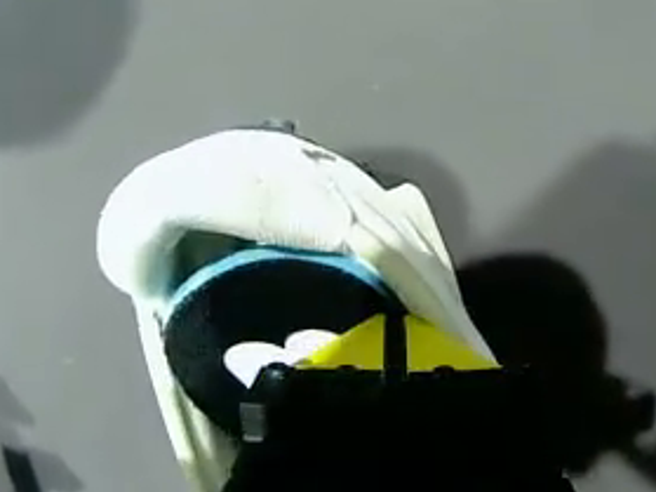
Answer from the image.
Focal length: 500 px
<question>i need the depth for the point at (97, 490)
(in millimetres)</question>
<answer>217 mm from the camera.</answer>
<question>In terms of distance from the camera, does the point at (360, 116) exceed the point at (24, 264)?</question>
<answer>No</answer>
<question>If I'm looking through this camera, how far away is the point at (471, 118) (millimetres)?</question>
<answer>Somewhere near 191 mm.</answer>
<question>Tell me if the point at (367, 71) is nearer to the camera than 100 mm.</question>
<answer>No</answer>
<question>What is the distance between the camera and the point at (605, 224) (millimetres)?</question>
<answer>Depth: 178 mm.</answer>
